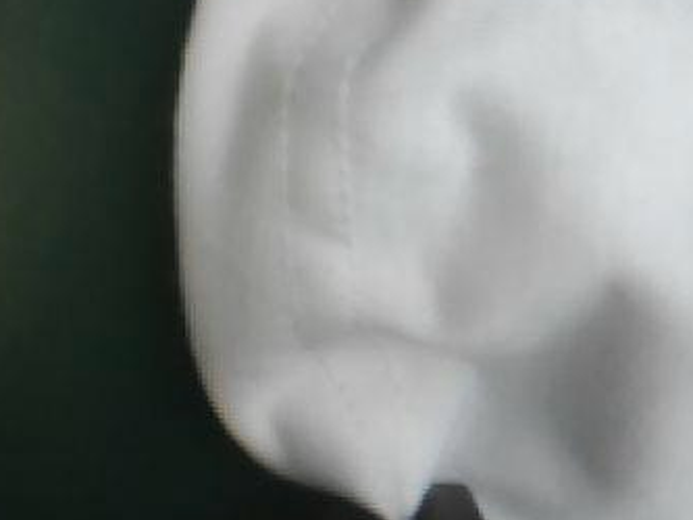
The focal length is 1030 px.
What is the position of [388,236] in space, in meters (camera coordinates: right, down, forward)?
(0.005, -0.003, 0.117)

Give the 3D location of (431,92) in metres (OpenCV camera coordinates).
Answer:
(0.010, -0.019, 0.116)

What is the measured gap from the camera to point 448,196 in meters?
0.12

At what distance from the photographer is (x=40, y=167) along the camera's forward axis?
115mm

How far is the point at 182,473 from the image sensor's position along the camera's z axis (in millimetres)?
123

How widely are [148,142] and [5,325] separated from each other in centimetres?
2.7

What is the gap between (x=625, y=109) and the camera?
0.402 feet

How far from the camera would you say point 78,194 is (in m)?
0.12

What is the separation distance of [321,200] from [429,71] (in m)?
0.02

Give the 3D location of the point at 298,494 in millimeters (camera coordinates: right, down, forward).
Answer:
(-6, 28, 123)

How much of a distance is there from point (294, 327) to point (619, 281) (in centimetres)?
3.9

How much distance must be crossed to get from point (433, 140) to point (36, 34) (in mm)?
44

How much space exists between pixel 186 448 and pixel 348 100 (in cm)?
4.5

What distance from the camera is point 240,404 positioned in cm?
11.5

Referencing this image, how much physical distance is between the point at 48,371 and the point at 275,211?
0.03 meters

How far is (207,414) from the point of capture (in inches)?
4.77

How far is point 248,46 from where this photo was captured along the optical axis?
11.5 centimetres

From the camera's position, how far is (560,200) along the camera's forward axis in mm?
120
